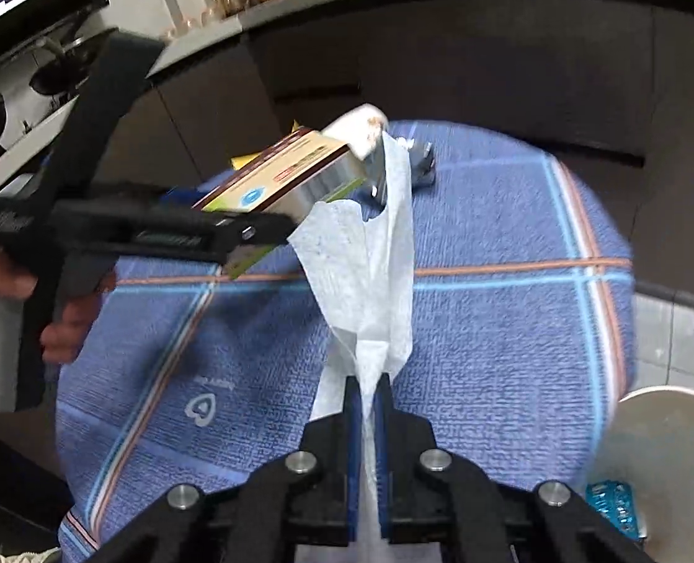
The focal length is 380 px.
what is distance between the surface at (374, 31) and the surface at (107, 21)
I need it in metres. 1.103 metres.
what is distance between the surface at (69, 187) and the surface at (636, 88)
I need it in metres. 0.809 metres.
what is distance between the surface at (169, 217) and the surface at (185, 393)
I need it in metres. 0.161 metres.
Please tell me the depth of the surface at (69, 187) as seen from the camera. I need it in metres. 0.124 metres.
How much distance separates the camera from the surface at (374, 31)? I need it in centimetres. 73.9 centimetres.
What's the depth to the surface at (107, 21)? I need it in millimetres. 987 millimetres.
